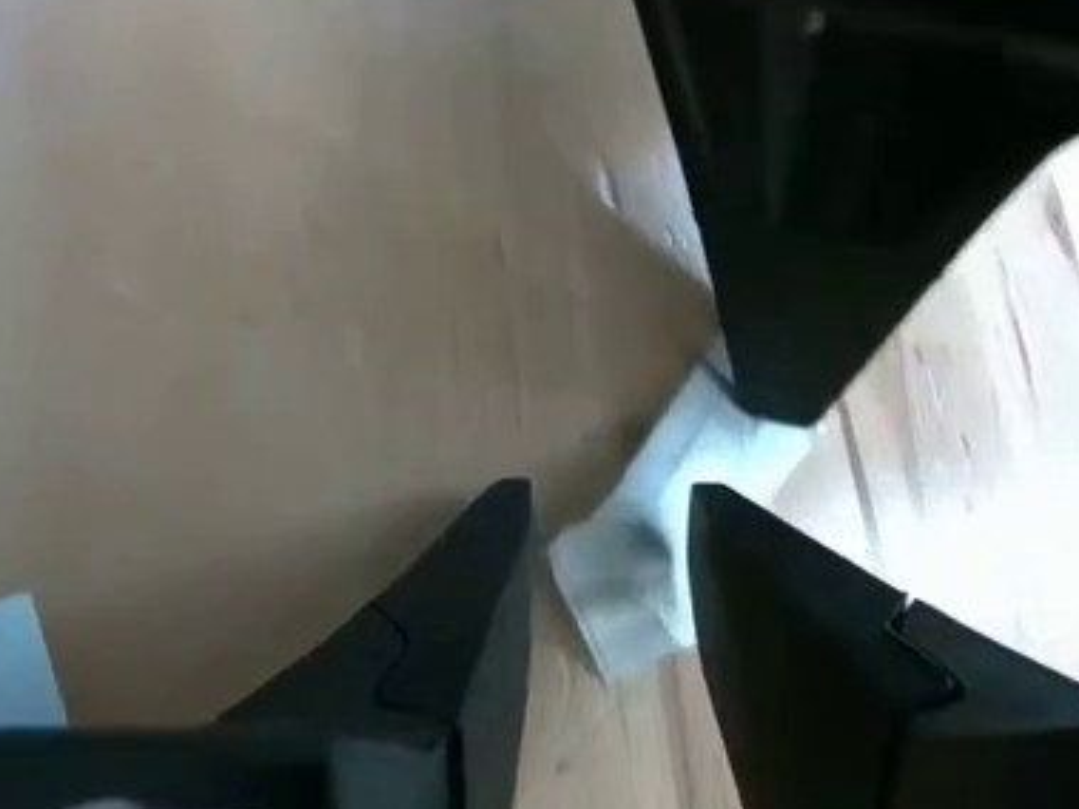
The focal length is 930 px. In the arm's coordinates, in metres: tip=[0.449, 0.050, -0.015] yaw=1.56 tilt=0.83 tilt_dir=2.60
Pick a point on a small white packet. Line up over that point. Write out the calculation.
Small white packet: at (633, 554)
Where the gripper would land: (633, 535)
Gap right in the picture ~ -0.003 m
Gap up in the picture ~ -0.003 m
Picture right, in the arm's axes = (cos(yaw), sin(yaw)) = (cos(1.56), sin(1.56)) = (0.011, 1.000)
Picture up, in the arm's axes = (-sin(yaw), cos(yaw)) = (-1.000, 0.011)
Move = gap right * picture right + gap up * picture up = -0.003 * (0.011, 1.000) + (-0.003) * (-1.000, 0.011) = (0.003, -0.003) m
Goal = tip + move = (0.449, 0.050) + (0.003, -0.003) = (0.452, 0.047) m
Length of the move = sqrt(0.003**2 + (-0.003)**2) = 0.004 m
Lined up before the move (within 0.02 m)? 0.004 < 0.02, so yes
